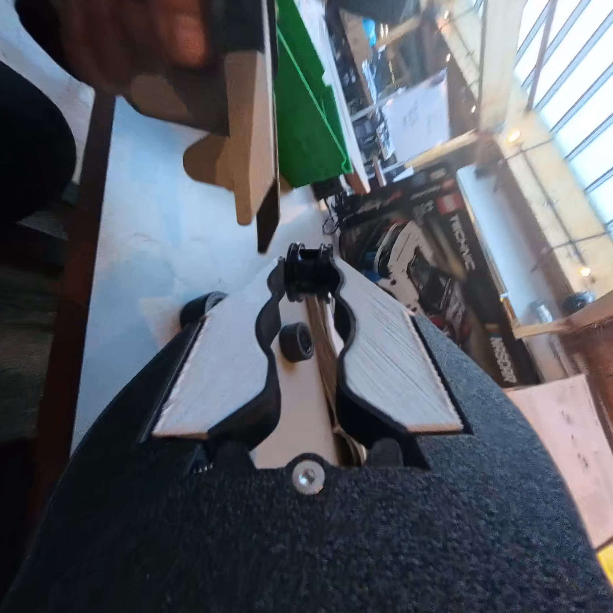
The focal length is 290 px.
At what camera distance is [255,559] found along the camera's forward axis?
45mm

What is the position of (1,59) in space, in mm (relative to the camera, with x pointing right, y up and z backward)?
(-823, 673, -764)

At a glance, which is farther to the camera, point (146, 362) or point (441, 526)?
point (146, 362)

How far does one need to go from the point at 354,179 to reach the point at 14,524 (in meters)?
0.823

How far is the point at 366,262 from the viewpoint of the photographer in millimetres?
632

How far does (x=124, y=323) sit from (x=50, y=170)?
0.214 metres

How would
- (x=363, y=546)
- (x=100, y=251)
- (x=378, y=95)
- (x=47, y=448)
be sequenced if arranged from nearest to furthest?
1. (x=363, y=546)
2. (x=47, y=448)
3. (x=100, y=251)
4. (x=378, y=95)

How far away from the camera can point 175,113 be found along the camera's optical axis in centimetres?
11.7

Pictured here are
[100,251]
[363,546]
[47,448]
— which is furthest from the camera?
[100,251]

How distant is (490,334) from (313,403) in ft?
1.099

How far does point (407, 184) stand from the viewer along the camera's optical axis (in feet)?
2.023

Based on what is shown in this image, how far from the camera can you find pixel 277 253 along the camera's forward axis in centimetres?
37.8

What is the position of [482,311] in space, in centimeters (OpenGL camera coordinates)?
(30.6, -0.5, -50.6)

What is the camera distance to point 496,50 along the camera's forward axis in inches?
179.69

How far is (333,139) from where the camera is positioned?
39.1cm

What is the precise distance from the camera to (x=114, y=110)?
8.01 inches

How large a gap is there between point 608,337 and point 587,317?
0.676 metres

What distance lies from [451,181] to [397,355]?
2.039ft

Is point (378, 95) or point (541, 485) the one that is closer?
point (541, 485)

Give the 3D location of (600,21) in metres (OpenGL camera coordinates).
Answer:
(4.482, 4.367, -4.137)

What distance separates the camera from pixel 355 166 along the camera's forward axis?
2.526 feet

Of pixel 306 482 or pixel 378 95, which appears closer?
pixel 306 482

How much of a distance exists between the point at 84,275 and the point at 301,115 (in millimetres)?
314
